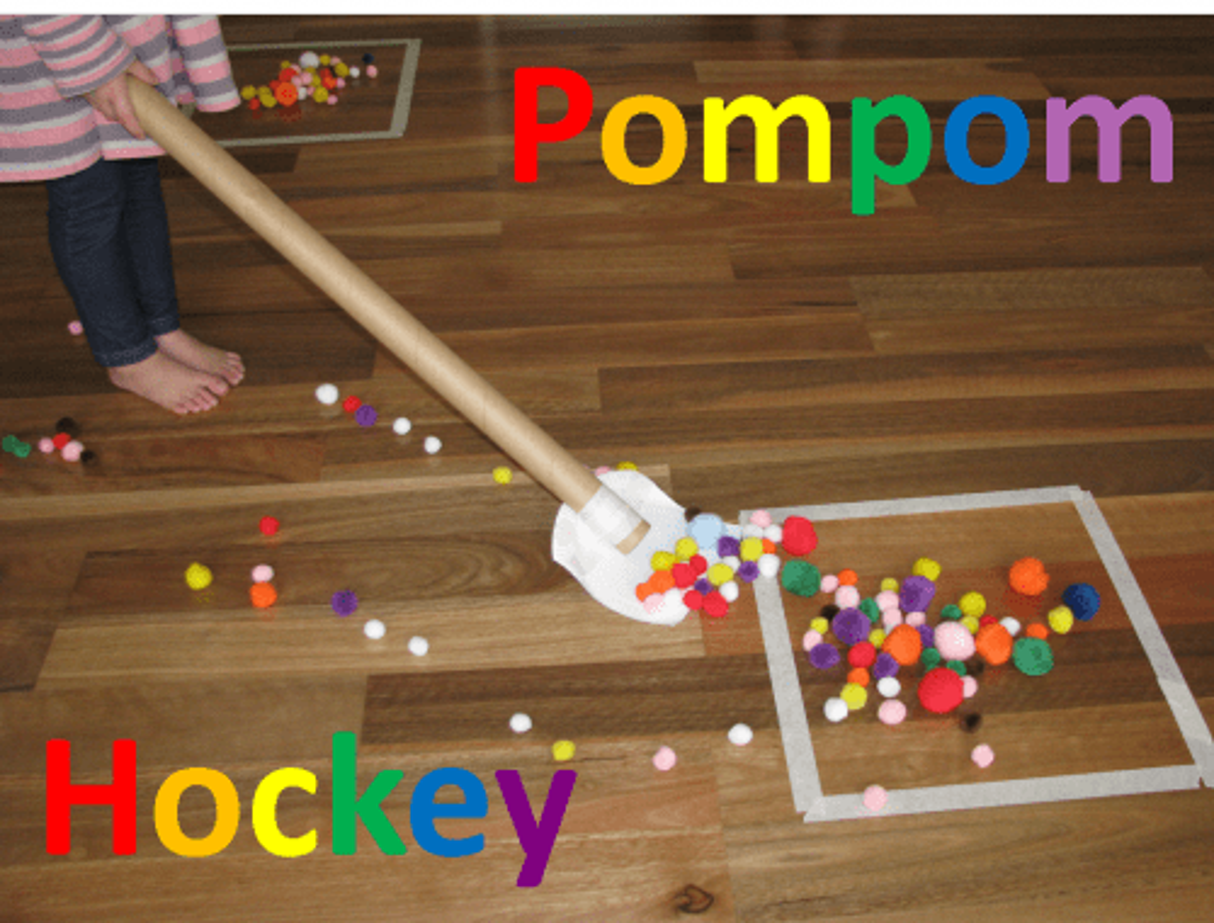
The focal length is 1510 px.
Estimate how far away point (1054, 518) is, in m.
1.82
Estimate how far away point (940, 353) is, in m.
2.04
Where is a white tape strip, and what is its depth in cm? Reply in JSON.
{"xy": [1011, 795], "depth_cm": 157.5}
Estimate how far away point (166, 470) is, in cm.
188.5
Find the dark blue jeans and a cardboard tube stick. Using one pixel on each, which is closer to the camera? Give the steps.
Dark blue jeans: at (115, 256), depth ≈ 183.2 cm
Cardboard tube stick: at (370, 302), depth ≈ 161.9 cm
Compare the depths: 161.9 < 183.2
Closer: cardboard tube stick
